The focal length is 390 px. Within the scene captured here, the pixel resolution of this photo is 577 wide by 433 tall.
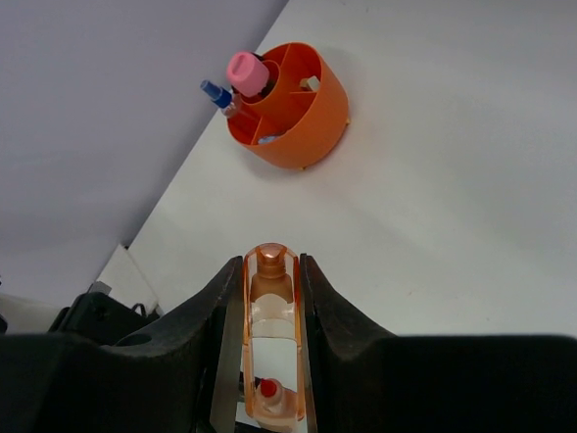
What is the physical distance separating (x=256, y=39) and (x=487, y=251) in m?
0.534

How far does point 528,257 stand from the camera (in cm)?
35.2

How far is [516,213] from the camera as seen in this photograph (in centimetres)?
36.9

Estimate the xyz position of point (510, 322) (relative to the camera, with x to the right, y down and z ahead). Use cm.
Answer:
(19.9, 9.5, 34.4)

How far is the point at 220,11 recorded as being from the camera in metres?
0.628

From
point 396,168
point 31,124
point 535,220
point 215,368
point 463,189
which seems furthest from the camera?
point 31,124

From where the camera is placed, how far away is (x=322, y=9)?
0.616m

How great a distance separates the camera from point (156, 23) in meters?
0.580

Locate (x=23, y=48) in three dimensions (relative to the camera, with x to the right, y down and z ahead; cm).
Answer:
(-34.8, -22.0, 49.9)

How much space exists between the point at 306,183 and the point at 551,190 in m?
0.278

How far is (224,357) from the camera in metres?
0.095

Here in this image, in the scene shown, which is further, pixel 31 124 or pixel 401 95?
pixel 31 124

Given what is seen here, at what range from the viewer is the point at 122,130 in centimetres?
63.2

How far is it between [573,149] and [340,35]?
1.162ft

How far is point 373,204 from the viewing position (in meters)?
0.457

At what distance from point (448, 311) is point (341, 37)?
0.416m

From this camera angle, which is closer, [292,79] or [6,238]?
[292,79]

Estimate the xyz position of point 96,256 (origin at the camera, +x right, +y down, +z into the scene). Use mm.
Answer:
(-358, 74, 717)

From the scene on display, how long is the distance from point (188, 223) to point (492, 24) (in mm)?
505

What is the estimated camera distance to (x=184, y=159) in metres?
0.729

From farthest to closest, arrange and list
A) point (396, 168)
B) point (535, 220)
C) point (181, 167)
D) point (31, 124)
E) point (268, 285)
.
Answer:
point (181, 167), point (31, 124), point (396, 168), point (535, 220), point (268, 285)

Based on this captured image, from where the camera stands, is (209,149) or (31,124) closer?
(31,124)

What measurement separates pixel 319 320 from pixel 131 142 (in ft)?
2.113
